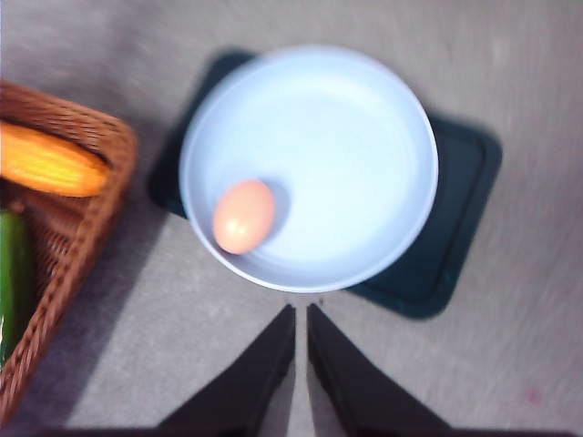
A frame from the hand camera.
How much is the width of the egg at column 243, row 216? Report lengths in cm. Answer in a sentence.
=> Measured across, the egg at column 243, row 216 comes to 4.7 cm.
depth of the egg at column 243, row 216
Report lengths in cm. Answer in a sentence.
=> From where the picture was taken, the egg at column 243, row 216 is about 30.2 cm away.
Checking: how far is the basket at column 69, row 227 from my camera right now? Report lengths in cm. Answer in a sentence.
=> The estimated depth of the basket at column 69, row 227 from the camera is 35.6 cm.
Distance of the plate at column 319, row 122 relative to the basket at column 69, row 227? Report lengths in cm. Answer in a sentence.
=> Measured point to point, the basket at column 69, row 227 and the plate at column 319, row 122 are 23.3 cm apart.
